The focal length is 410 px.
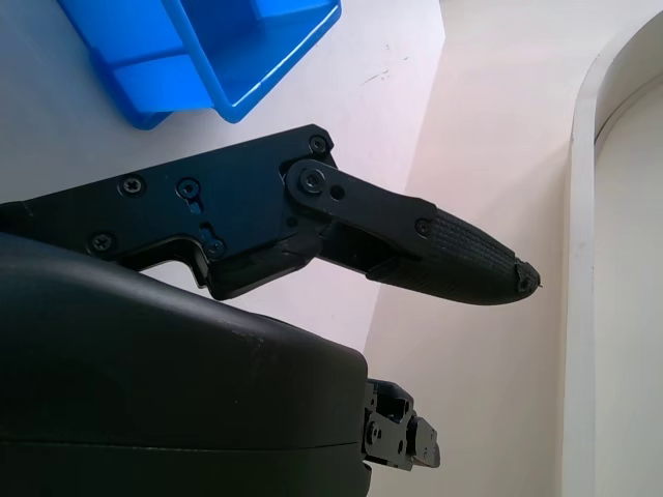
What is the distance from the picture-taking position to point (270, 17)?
0.30 m

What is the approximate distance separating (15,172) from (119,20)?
0.08 metres

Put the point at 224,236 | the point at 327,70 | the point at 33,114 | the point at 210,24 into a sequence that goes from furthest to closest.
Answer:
1. the point at 327,70
2. the point at 210,24
3. the point at 33,114
4. the point at 224,236

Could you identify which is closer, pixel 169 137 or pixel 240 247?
pixel 240 247

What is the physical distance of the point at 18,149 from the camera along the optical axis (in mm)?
182

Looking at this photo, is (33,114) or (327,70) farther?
(327,70)

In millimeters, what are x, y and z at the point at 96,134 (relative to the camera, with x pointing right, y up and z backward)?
(-127, 61, -211)

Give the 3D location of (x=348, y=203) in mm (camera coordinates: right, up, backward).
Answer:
(2, 10, -85)

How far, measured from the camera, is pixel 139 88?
0.703 feet

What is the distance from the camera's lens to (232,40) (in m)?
0.28

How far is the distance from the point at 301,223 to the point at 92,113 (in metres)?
0.18

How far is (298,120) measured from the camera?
36.4 centimetres

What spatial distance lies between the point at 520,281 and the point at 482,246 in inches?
0.57

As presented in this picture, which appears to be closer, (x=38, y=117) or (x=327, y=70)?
(x=38, y=117)

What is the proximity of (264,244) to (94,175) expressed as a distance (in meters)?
0.18

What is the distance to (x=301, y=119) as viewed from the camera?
1.204 ft

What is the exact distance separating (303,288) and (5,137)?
249mm

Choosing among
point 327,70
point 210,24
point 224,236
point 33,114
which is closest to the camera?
point 224,236

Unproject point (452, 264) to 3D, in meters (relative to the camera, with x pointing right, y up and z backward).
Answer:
(0.025, -0.003, -0.093)

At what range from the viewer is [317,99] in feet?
1.27

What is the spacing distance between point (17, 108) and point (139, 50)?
2.35 inches

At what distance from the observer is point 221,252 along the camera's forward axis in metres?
0.08

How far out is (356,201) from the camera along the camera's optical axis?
86mm
